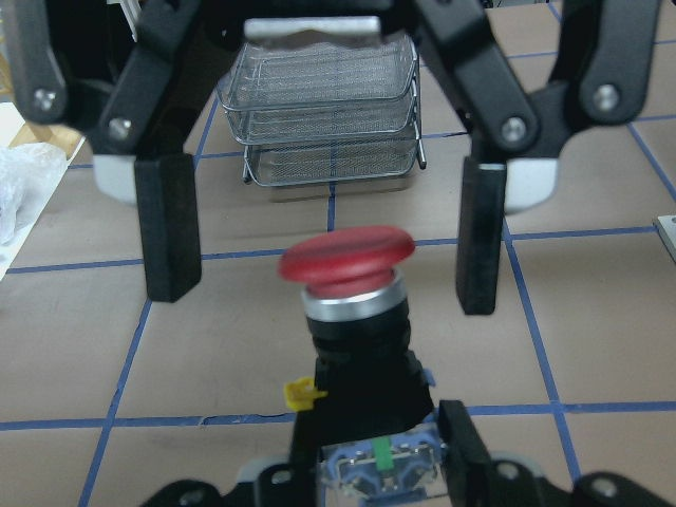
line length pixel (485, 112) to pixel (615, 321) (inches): 21
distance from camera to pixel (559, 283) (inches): 23
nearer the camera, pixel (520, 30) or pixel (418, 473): pixel (418, 473)
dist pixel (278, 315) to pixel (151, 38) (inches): 20
